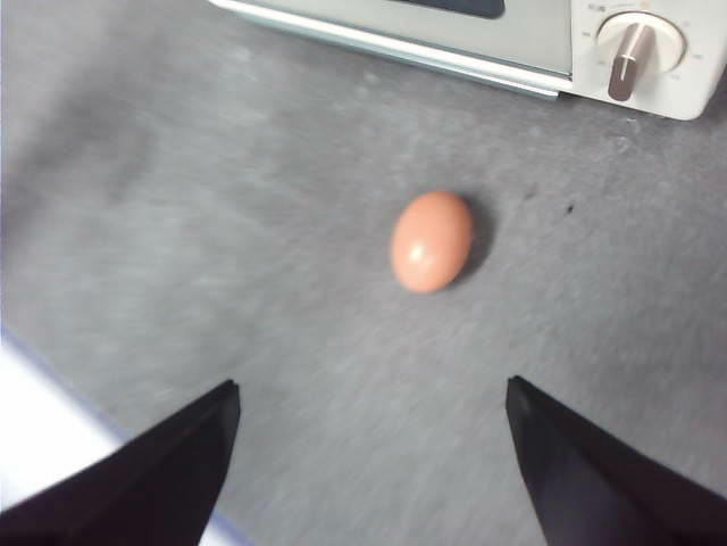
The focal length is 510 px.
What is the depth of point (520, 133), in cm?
31.8
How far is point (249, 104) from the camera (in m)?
0.401
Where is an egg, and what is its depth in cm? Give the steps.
Pixel: (432, 241)
Edges: (428, 291), (436, 191)
Size in the image = sqrt((436 - 428)**2 + (291 - 191)**2) = 100 px
True size ~ 5.6 cm
Distance = focal length * true size / size in the image = 510 * 5.6 / 100 = 28.6 cm
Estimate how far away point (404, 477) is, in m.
0.284
